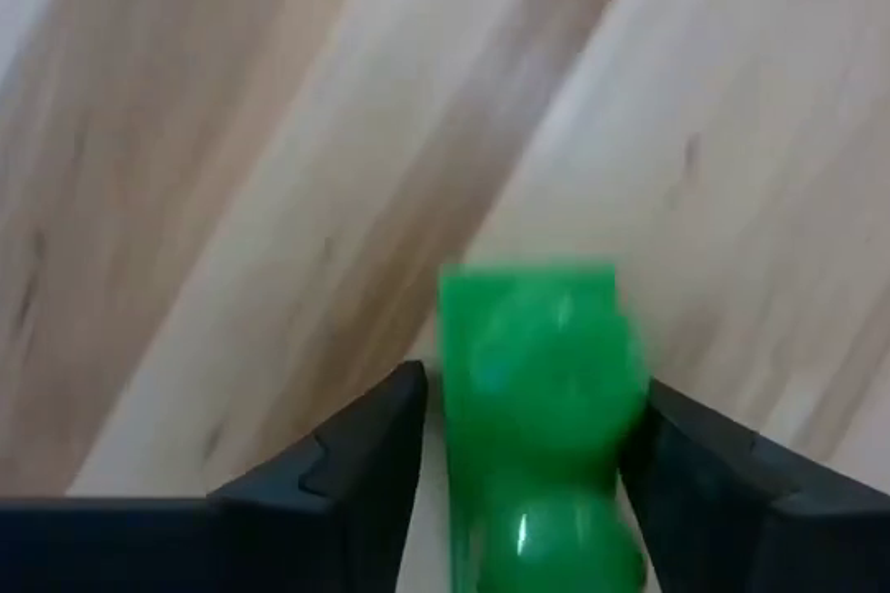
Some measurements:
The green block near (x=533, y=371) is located 0.032 m from the end effector's fingertips.
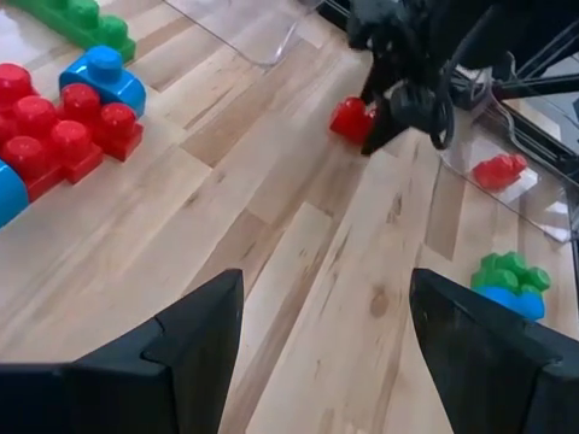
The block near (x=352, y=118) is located 0.374 m from the end effector's fingertips.
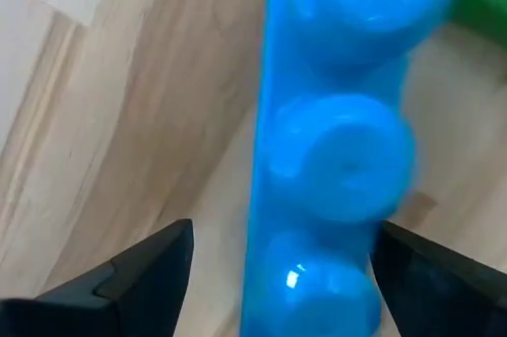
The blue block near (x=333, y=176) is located 0.041 m from the end effector's fingertips.
